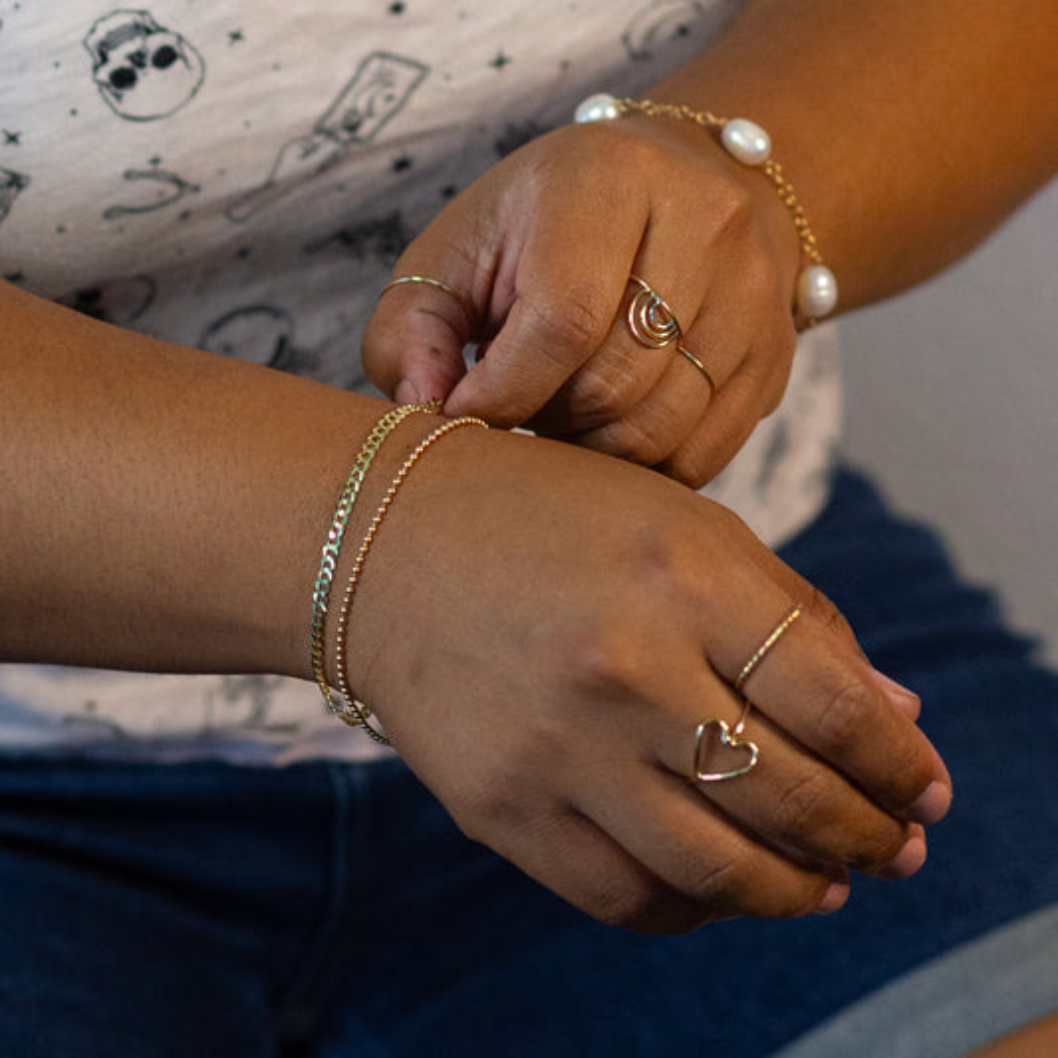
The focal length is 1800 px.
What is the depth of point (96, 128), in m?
0.381
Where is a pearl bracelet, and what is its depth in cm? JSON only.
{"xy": [755, 157], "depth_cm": 39.3}
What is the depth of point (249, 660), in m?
0.351
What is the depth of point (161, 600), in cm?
34.1
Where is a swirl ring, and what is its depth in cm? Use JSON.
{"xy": [652, 318], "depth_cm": 35.3}
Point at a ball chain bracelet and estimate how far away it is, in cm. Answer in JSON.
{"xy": [342, 669], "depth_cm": 34.1}
